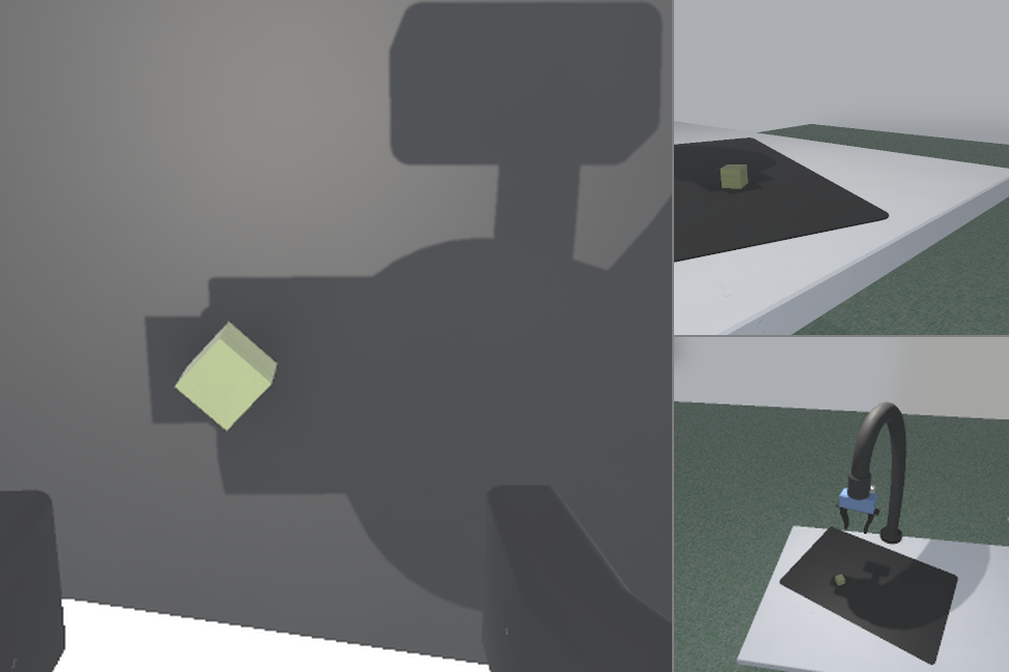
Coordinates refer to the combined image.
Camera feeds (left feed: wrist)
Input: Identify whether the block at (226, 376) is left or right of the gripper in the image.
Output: left
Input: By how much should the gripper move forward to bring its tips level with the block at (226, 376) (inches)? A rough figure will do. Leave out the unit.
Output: 8
